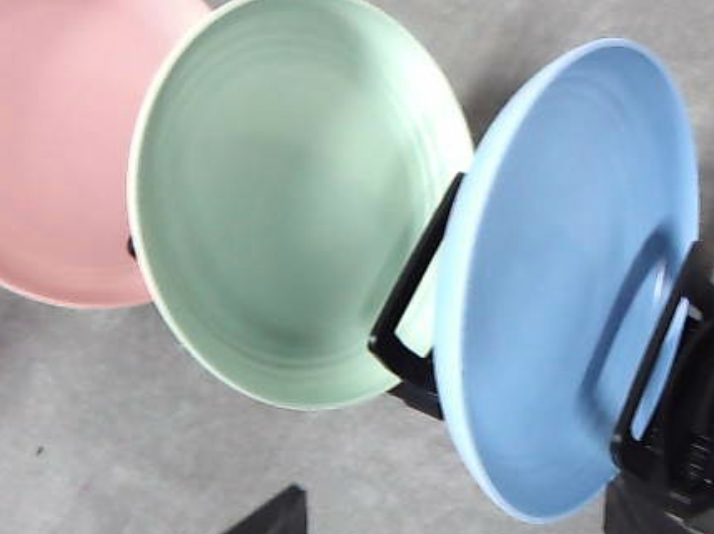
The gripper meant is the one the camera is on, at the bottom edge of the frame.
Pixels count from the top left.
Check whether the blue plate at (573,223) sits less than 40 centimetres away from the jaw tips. yes
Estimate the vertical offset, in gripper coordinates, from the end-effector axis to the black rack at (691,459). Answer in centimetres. 12.1 centimetres down
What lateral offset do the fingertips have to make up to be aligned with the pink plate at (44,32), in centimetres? 22.2 centimetres left
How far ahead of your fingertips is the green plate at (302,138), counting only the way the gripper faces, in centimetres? 28.0 centimetres
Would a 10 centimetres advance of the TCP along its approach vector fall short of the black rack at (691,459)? yes
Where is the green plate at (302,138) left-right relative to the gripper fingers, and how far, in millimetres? 75 millimetres left
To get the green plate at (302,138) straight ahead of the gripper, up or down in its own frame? up
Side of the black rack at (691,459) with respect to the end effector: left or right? right
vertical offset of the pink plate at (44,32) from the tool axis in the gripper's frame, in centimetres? 7.4 centimetres up
